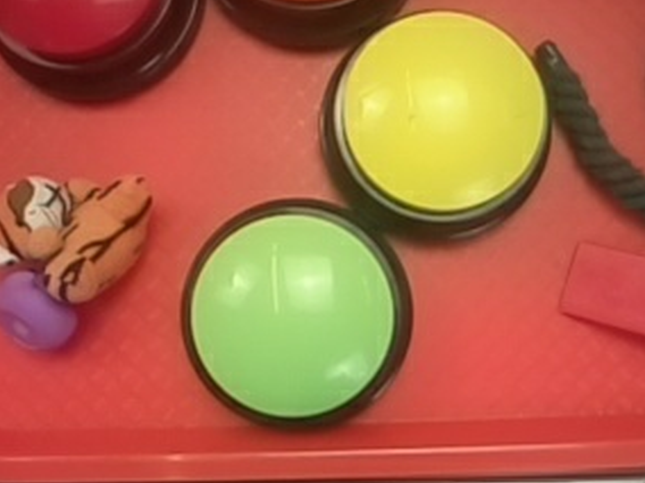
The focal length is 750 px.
1. camera to point (66, 153) distance pls
30.0 cm
2. Give a pixel on a small plush tiger, and its distance along the optical axis in cm.
(80, 225), 27.1 cm
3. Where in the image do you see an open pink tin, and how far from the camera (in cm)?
Not in the image
4. What is the direct line distance between point (414, 184) and point (71, 282)?
12.2 cm
